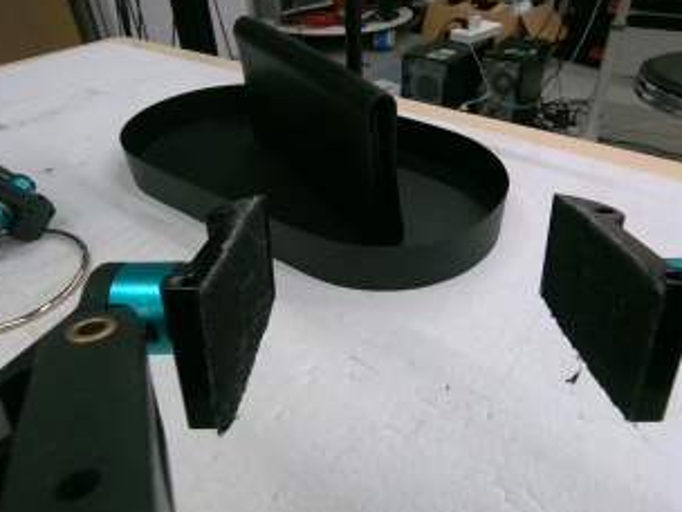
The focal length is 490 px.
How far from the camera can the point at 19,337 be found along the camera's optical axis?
9.78 inches

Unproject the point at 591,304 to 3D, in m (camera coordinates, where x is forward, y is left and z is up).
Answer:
(0.090, -0.048, -0.009)

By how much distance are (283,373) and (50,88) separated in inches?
19.34

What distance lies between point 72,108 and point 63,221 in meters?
0.22

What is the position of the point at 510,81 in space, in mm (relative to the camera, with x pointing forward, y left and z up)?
(1677, -597, 611)

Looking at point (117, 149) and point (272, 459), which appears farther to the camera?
point (117, 149)

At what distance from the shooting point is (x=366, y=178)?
26.0 cm

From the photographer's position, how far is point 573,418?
0.640 ft

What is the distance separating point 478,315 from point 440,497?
3.82 inches

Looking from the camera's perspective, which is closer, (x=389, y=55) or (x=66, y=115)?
(x=66, y=115)

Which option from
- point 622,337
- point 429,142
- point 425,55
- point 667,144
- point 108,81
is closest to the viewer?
point 622,337

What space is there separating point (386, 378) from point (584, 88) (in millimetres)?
2478

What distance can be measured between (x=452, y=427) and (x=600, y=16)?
2.74 meters

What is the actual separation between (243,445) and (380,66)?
278.4cm

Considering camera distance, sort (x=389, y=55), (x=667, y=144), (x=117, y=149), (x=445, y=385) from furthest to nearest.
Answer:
(x=389, y=55), (x=667, y=144), (x=117, y=149), (x=445, y=385)

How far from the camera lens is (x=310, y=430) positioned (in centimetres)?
19.9

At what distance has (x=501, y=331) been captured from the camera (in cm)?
23.5

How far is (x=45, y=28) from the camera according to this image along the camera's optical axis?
1758 mm

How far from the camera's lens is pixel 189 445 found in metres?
0.20

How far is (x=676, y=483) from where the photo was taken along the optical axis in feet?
0.56

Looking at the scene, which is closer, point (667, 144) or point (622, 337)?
point (622, 337)

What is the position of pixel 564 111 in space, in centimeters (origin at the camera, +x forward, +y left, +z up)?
(197.6, -93.3, 60.4)

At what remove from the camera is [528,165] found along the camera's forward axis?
1.212 ft
